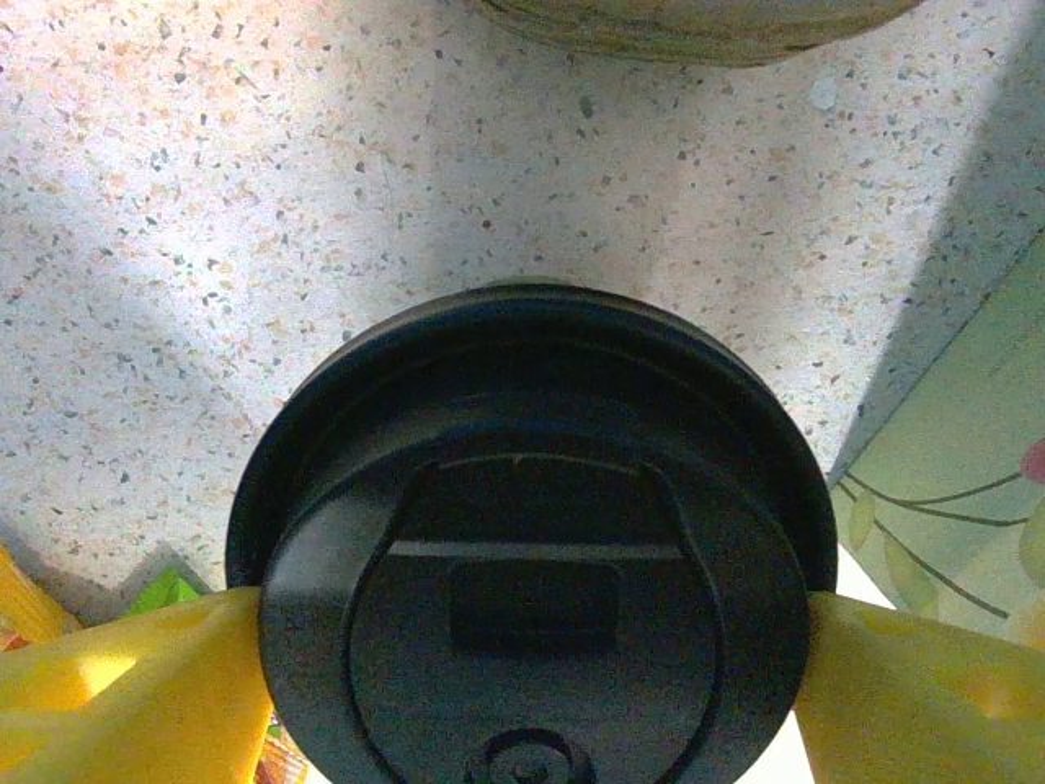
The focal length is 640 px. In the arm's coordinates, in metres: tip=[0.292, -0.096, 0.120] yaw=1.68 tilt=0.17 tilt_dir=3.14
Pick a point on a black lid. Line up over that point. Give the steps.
Black lid: at (531, 523)
Where the gripper would land: (531, 624)
Gap right in the picture ≈ 0.000 m
Gap up in the picture ≈ 0.022 m
Picture right, in the arm's axes = (cos(yaw), sin(yaw)) = (cos(1.68), sin(1.68)) = (-0.109, 0.994)
Picture up, in the arm's axes = (-sin(yaw), cos(yaw)) = (-0.994, -0.109)
Move = gap right * picture right + gap up * picture up = 0.000 * (-0.109, 0.994) + 0.022 * (-0.994, -0.109) = (-0.022, -0.002) m
Target = tip + move = (0.292, -0.096) + (-0.022, -0.002) = (0.270, -0.098) m
Distance to move = sqrt((-0.022)^2 + (-0.002)^2) = 0.022 m
Already lined up (within 0.02 m)? 0.022 >= 0.02, so no
